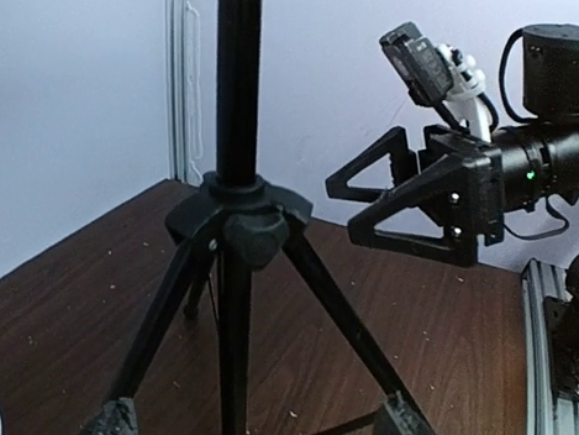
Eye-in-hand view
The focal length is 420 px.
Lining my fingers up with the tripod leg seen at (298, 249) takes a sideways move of 2.0 centimetres to the right.
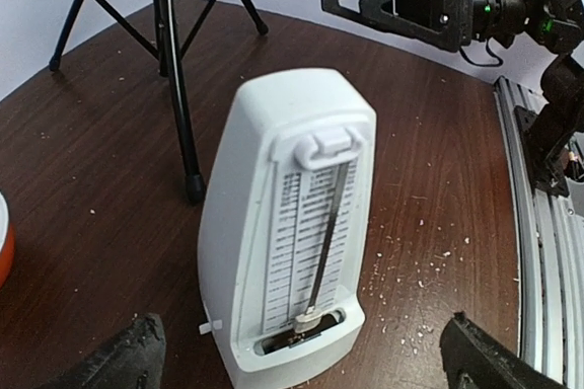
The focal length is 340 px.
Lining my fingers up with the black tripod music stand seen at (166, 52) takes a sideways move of 11.9 centimetres to the left.
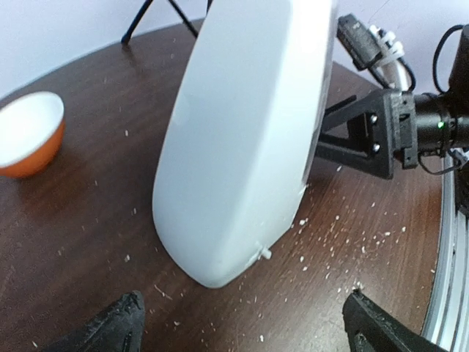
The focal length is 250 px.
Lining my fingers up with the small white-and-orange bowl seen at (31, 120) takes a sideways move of 26.4 centimetres to the left.
